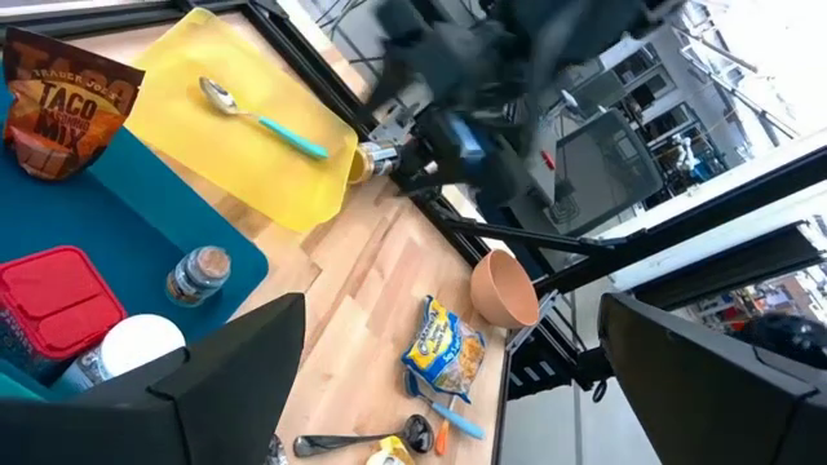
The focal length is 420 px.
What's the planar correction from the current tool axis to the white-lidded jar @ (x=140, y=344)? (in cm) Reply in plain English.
The sideways and vertical offset from the gripper's axis to the white-lidded jar @ (x=140, y=344) is 17.7 centimetres left and 9.1 centimetres down.
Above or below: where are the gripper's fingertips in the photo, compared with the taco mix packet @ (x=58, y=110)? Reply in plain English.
In the photo, the gripper's fingertips are below the taco mix packet @ (x=58, y=110).
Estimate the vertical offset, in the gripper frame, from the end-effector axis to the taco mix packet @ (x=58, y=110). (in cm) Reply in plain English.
The gripper's vertical error to the taco mix packet @ (x=58, y=110), expressed in its own frame, is 3.8 centimetres up.
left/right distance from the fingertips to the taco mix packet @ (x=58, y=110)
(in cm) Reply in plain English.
The horizontal offset in the image from the tool tip to the taco mix packet @ (x=58, y=110) is 28.6 centimetres left.
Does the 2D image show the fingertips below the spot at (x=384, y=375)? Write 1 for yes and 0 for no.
0.
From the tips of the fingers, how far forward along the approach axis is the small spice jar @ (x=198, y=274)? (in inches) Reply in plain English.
The gripper's remaining advance to be level with the small spice jar @ (x=198, y=274) is 8.9 inches.
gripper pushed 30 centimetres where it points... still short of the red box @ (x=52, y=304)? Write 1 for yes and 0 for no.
0
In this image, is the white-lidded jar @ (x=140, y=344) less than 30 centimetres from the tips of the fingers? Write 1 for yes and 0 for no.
1
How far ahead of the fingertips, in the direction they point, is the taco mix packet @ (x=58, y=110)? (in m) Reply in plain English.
Depth-wise, along the approach, the taco mix packet @ (x=58, y=110) lies in front of the fingers by 0.234 metres.
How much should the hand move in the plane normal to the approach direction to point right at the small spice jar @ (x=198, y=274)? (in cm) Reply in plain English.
The sideways and vertical offset from the gripper's axis to the small spice jar @ (x=198, y=274) is 19.8 centimetres left and 9.7 centimetres down.
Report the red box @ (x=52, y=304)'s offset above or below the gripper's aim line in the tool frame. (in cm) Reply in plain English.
The TCP, moving up or down in the end effector's frame to center on the red box @ (x=52, y=304), needs to go 6.8 centimetres down.
